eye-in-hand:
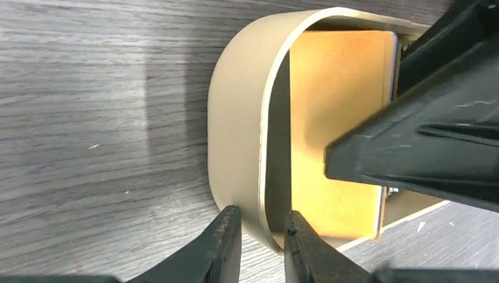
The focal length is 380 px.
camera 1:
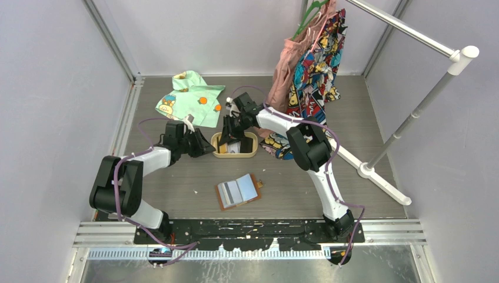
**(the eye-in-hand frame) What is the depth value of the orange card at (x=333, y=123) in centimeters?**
Roughly 15.1 cm.

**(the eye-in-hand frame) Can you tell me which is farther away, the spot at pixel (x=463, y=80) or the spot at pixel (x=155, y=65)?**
The spot at pixel (x=155, y=65) is more distant.

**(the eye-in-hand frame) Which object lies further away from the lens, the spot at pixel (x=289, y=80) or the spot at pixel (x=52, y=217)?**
The spot at pixel (x=289, y=80) is further.

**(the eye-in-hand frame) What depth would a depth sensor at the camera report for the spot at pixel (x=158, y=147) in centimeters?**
It's about 15.1 cm away.

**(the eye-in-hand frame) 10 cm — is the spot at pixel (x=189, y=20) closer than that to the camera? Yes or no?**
No.

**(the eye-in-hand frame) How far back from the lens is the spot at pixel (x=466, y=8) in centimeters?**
13.9 cm, roughly.

